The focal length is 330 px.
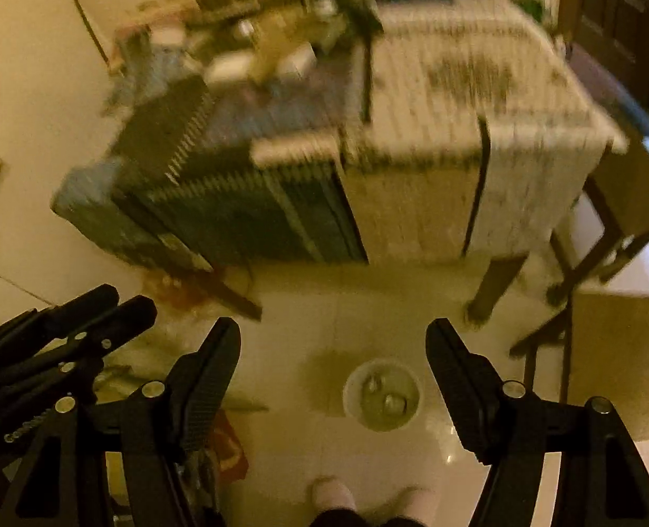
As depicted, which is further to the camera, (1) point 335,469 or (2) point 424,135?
(1) point 335,469

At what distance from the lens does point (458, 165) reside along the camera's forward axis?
0.836ft

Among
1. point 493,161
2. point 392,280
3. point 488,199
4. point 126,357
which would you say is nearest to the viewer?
point 493,161

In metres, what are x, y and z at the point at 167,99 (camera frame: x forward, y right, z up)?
(0.426, -0.254, 0.258)

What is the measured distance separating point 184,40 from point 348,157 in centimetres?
50.1

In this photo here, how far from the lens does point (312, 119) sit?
0.965ft

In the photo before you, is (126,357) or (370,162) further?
(126,357)

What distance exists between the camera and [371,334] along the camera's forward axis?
3.002 feet

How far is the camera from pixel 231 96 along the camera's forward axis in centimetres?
36.1

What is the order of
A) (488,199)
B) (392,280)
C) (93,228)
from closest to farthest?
(488,199) < (93,228) < (392,280)

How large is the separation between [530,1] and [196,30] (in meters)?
0.79

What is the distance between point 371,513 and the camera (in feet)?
2.32

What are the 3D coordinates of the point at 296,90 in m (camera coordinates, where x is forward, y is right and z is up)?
(0.325, -0.033, 0.192)

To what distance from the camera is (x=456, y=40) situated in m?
0.30

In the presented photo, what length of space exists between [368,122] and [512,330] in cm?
79.6

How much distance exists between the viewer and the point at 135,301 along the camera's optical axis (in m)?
0.15

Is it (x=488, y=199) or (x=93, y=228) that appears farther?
(x=93, y=228)

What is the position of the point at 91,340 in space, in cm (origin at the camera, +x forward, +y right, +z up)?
(11.6, -10.5, -3.7)

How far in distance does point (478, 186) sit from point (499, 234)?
109mm

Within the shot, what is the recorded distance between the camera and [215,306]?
1.07 m

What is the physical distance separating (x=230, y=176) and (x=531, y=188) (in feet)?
0.99

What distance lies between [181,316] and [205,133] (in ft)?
2.91

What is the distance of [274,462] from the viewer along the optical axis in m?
0.83
